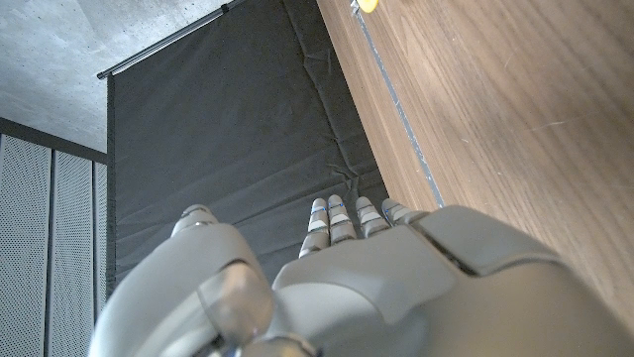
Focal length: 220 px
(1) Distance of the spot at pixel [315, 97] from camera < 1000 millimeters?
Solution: Yes
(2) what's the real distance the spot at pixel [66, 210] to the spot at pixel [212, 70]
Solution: 1171 millimeters
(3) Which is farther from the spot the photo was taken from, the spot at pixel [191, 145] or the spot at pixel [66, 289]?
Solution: The spot at pixel [66, 289]
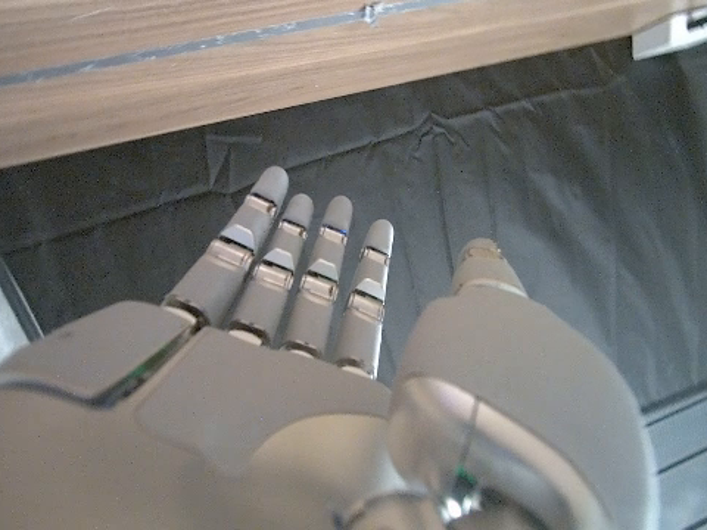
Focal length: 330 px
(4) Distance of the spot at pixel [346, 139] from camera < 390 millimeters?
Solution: No
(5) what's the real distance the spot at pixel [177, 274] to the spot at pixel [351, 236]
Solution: 324 millimeters
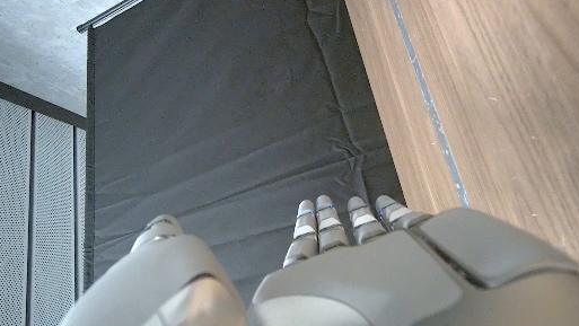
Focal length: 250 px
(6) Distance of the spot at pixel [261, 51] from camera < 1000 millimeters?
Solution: Yes
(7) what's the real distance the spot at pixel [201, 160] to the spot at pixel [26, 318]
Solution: 1171 millimeters
